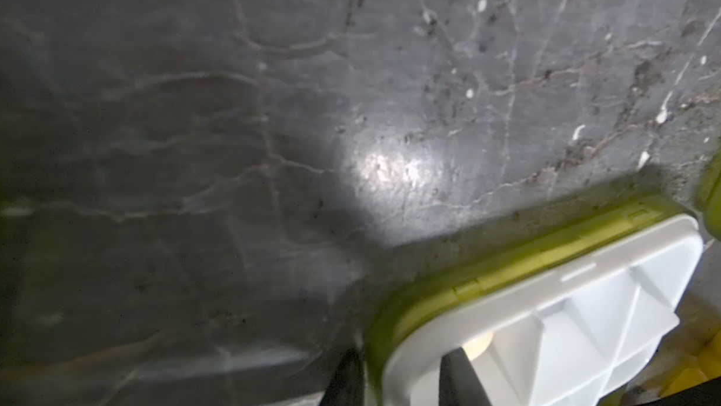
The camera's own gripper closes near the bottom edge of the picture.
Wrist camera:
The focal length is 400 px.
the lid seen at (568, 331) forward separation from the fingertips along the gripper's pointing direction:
8 millimeters
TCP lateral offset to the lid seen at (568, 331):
right by 42 millimeters
